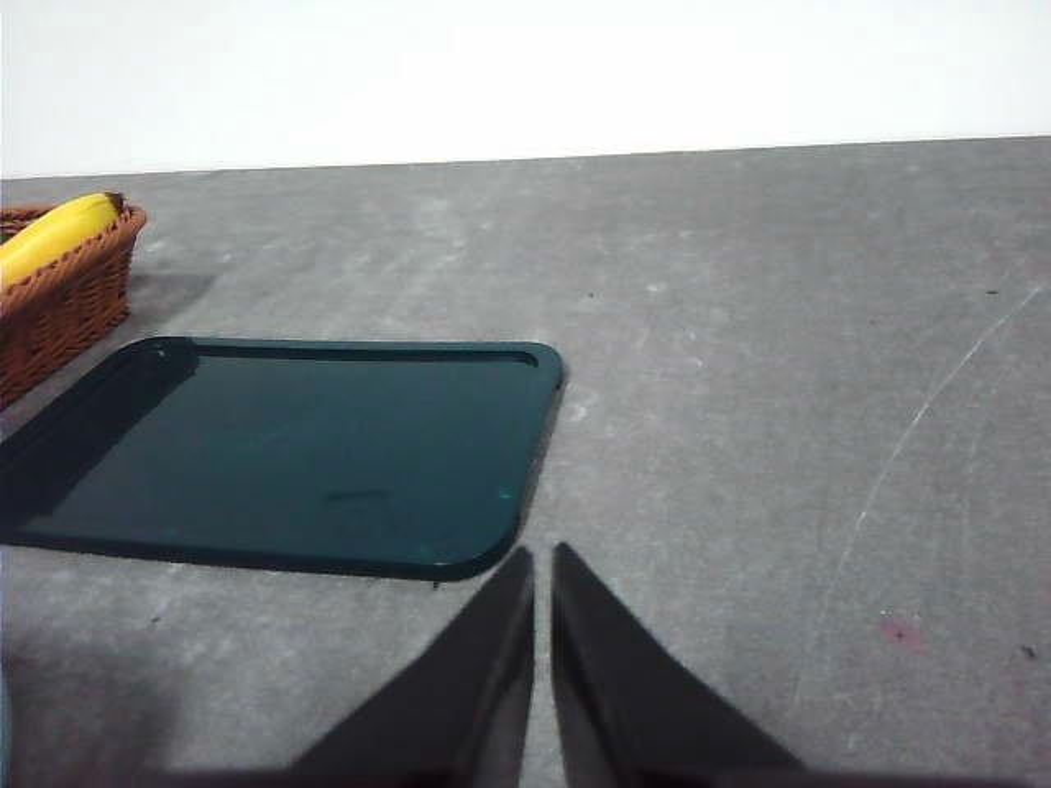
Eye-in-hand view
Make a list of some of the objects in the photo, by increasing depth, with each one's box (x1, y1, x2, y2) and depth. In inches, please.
- dark green tray: [0, 338, 562, 580]; 13.1 in
- brown wicker basket: [0, 205, 146, 409]; 16.8 in
- yellow banana: [0, 192, 123, 284]; 17.8 in

